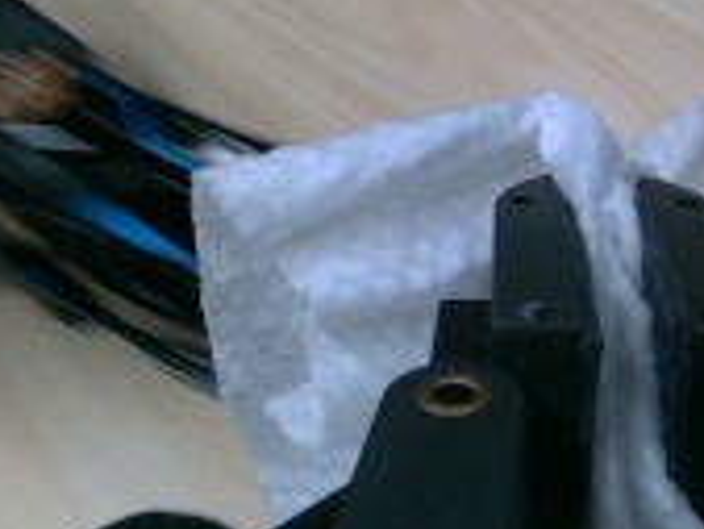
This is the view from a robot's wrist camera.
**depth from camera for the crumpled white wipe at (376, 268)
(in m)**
0.120

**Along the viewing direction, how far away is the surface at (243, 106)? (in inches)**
10.3

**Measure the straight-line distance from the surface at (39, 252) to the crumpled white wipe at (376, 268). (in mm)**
91

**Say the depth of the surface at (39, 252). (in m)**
0.187

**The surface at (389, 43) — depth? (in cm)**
25.9

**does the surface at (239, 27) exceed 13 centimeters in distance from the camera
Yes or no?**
Yes.

